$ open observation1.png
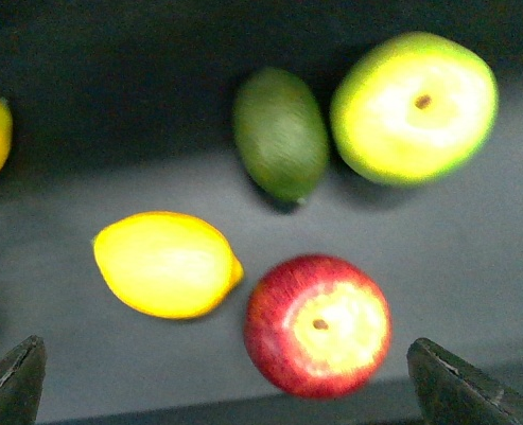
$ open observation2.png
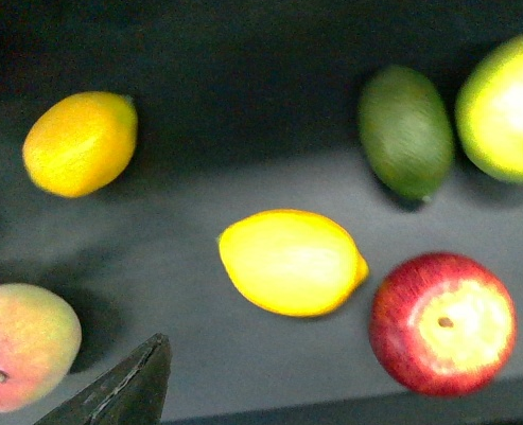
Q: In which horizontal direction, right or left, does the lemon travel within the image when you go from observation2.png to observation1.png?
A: left
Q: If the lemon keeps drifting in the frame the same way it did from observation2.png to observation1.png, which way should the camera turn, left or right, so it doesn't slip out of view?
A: left
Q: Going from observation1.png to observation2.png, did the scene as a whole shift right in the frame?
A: yes
